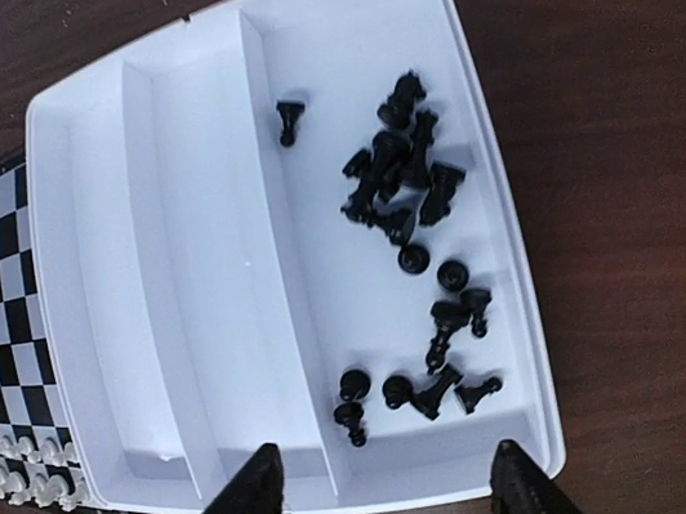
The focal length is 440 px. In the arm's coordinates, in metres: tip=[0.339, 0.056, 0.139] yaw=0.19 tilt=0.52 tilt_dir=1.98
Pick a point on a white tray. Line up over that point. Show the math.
White tray: at (213, 293)
Where the gripper would land: (418, 361)
Offset right in the image ≈ -0.112 m
Offset up in the image ≈ 0.036 m
Image right, in the arm's axes = (cos(yaw), sin(yaw)) = (cos(0.19), sin(0.19)) = (0.982, 0.189)
Image up, in the arm's axes = (-sin(yaw), cos(yaw)) = (-0.189, 0.982)
Move = offset right × image right + offset up × image up = -0.112 × (0.982, 0.189) + 0.036 × (-0.189, 0.982) = (-0.117, 0.014) m
Target = tip + move = (0.339, 0.056) + (-0.117, 0.014) = (0.222, 0.070) m
Length of the move = √((-0.117)² + 0.014²) = 0.118 m
Lined up before moving (within 0.02 m)? 0.118 ≥ 0.02, so no
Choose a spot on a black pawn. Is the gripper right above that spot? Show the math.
Black pawn: at (468, 396)
Where the gripper would land: (418, 361)
Offset right in the image ≈ 0.024 m
Offset up in the image ≈ -0.016 m
Image right, in the arm's axes = (cos(yaw), sin(yaw)) = (cos(0.19), sin(0.19)) = (0.982, 0.189)
Image up, in the arm's axes = (-sin(yaw), cos(yaw)) = (-0.189, 0.982)
Move = offset right × image right + offset up × image up = 0.024 × (0.982, 0.189) + (-0.016) × (-0.189, 0.982) = (0.027, -0.011) m
Target = tip + move = (0.339, 0.056) + (0.027, -0.011) = (0.366, 0.045) m
Length of the move = √(0.027² + (-0.011)²) = 0.029 m
Lined up (within 0.02 m)? 0.029 ≥ 0.02, so no
